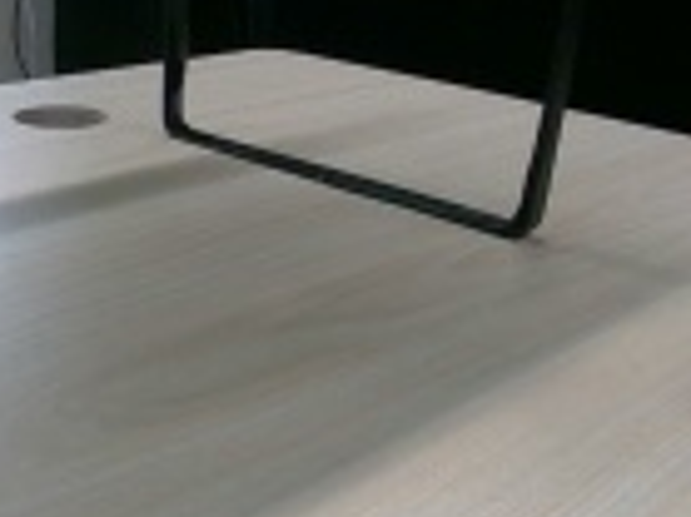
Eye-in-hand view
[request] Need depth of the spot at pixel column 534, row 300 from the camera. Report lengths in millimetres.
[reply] 371mm
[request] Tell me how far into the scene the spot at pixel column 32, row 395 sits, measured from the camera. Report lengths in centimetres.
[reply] 27.8cm
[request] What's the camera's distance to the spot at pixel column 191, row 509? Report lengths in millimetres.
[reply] 236mm
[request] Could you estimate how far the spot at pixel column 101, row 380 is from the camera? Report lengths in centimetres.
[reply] 29.0cm
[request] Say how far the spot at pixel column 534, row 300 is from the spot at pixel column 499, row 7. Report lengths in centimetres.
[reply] 101.5cm
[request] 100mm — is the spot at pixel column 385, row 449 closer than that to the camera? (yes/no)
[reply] No
